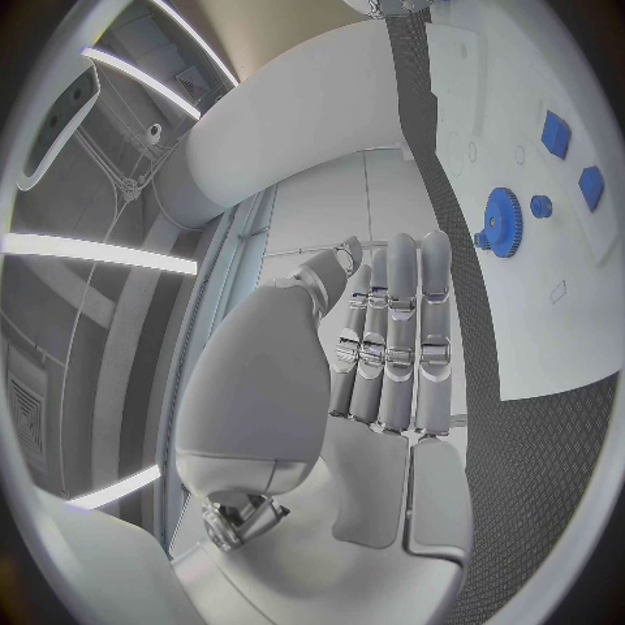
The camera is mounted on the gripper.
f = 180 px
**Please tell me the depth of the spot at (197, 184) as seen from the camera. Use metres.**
The spot at (197, 184) sits about 1.169 m away.

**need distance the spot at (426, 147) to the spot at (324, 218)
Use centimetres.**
Looks like 104.2 cm.

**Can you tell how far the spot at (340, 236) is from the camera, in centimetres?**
I'd say 117.5 cm.

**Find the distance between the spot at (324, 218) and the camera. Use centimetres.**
Roughly 127.2 cm.

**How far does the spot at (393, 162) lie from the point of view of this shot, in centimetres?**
Roughly 118.9 cm from the viewpoint.

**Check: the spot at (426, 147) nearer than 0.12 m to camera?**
nope

